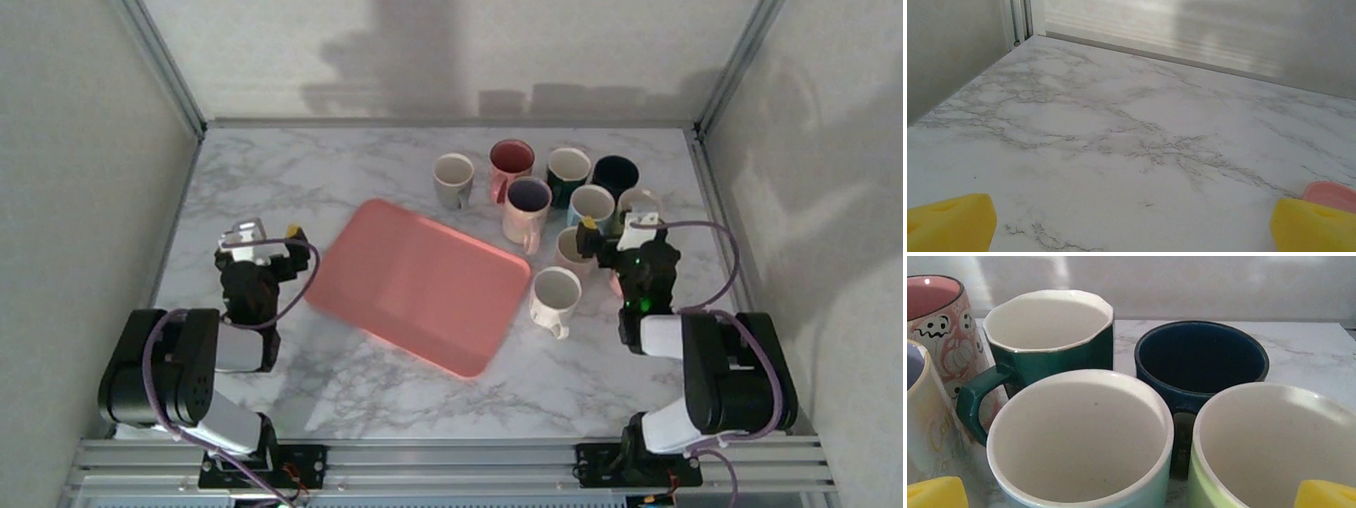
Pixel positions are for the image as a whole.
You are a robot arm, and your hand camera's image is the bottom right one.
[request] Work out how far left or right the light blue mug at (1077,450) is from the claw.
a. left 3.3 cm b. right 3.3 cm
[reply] a
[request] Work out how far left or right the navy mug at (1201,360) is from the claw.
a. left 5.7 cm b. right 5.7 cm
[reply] b
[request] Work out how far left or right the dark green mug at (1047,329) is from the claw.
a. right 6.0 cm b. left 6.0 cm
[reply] b
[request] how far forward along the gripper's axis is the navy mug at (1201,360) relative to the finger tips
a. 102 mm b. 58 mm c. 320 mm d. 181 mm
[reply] d
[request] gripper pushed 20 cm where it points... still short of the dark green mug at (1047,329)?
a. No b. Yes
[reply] a
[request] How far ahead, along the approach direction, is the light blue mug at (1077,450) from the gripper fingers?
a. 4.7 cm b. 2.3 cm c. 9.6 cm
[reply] c
